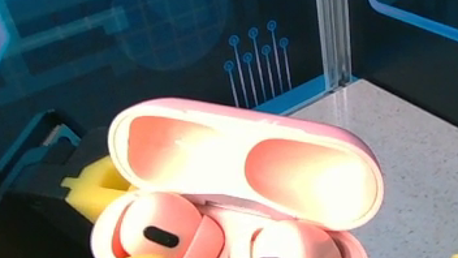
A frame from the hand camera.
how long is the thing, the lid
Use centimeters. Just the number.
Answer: 6.0
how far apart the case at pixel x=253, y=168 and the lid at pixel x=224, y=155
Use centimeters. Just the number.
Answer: 0.7
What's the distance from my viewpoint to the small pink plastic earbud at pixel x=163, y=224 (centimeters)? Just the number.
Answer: 10.2
